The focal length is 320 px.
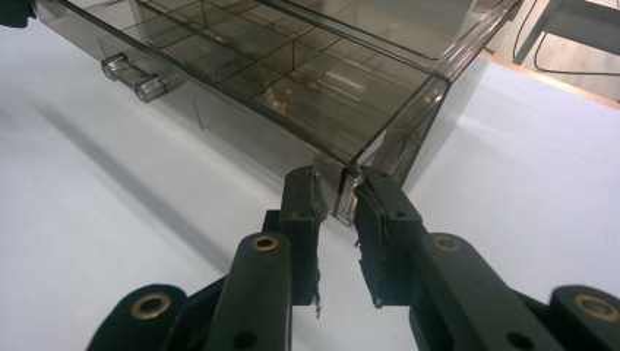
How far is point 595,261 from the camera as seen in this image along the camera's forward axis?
193 mm

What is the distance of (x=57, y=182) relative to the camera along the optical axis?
8.15 inches

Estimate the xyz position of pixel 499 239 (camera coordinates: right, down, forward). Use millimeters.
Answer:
(119, 40, 198)

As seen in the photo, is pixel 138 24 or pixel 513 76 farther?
pixel 513 76

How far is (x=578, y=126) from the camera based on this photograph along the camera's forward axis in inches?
11.03

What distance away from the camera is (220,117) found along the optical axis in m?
0.13

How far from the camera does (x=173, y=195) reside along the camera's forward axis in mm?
206

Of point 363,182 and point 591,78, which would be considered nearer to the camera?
point 363,182

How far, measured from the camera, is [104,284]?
0.547 feet

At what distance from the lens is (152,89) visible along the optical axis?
5.70 inches

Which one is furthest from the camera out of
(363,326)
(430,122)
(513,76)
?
(513,76)

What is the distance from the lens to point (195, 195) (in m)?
0.21

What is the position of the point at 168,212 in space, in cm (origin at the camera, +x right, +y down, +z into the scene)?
(-8.7, 2.4, 19.7)

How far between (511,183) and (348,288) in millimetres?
149

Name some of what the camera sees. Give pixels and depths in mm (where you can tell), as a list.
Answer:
- handle [136,76]: 157 mm
- drawer [293,81]

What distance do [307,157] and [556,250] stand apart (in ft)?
0.62

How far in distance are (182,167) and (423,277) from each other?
7.65 inches

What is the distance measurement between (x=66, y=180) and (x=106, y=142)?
3.8cm
